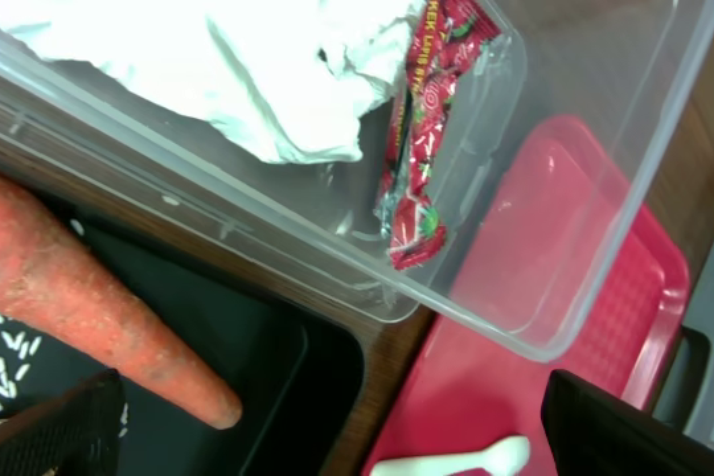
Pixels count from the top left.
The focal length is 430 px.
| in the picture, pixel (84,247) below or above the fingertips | Above |
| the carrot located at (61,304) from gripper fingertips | 3.9 inches |
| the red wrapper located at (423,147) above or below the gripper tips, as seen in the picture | Above |
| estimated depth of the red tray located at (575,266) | 6.6 inches |
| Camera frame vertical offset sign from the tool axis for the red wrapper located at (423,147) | Up |
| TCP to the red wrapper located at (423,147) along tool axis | 5.5 inches |
